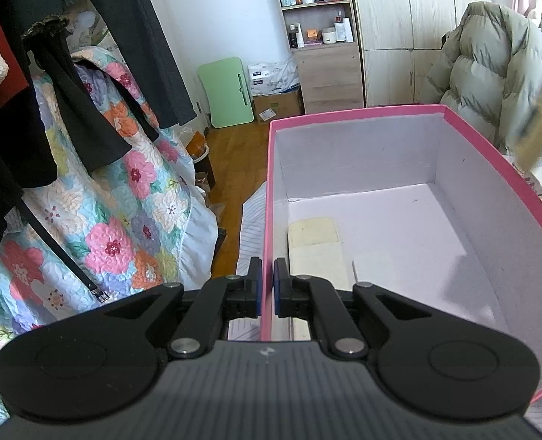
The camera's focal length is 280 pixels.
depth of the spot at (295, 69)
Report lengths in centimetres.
Looks like 186.4 cm.
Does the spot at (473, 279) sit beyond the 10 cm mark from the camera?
Yes
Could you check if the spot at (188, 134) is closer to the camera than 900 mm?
No
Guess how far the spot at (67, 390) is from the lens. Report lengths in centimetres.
Roughly 4.0 cm from the viewpoint.
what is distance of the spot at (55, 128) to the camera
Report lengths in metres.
It's roughly 0.481 m from the lens.
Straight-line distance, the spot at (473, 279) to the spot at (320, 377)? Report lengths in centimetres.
25.0 cm
